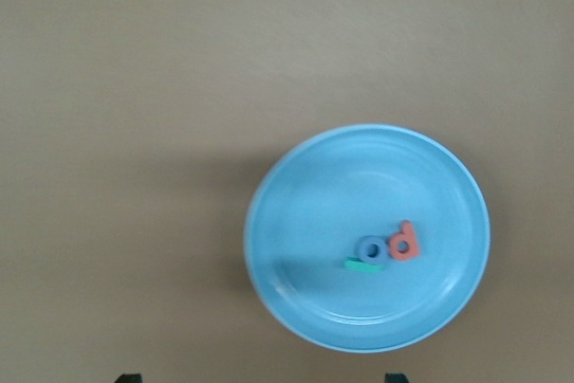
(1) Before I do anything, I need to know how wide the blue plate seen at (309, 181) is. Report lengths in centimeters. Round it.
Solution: Around 20 cm.
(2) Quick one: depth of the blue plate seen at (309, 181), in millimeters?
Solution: Around 342 mm.
